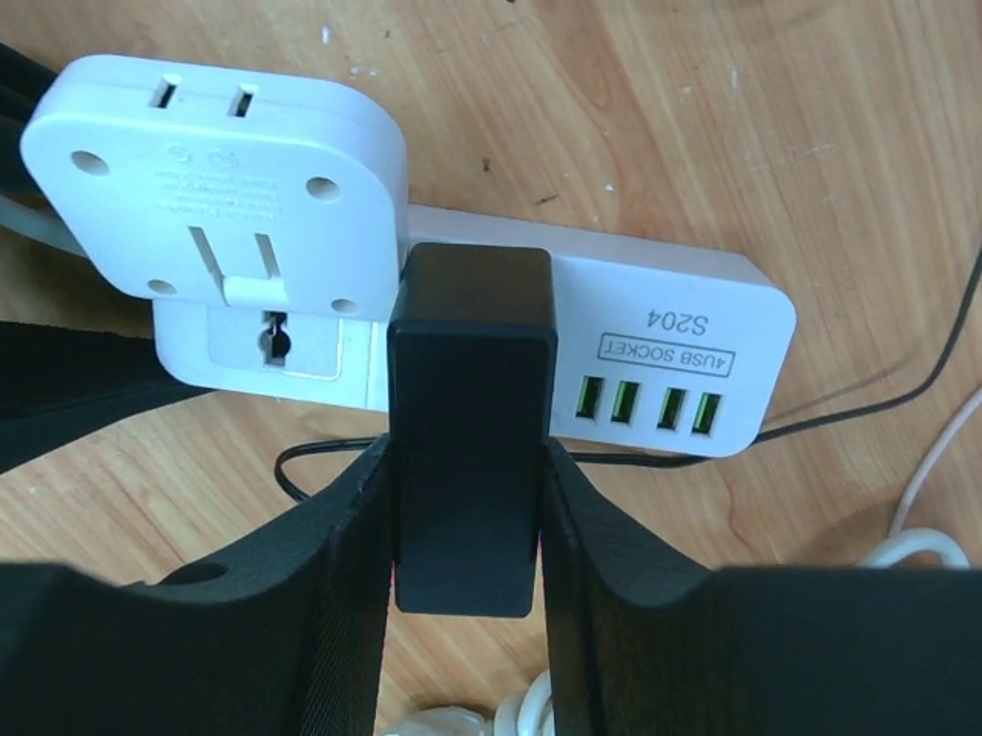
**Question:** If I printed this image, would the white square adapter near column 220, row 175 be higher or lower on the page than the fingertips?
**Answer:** Higher.

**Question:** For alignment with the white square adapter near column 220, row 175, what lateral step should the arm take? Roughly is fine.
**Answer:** 42 mm left.

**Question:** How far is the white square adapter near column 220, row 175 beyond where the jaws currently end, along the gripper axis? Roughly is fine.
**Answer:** 16 mm forward.

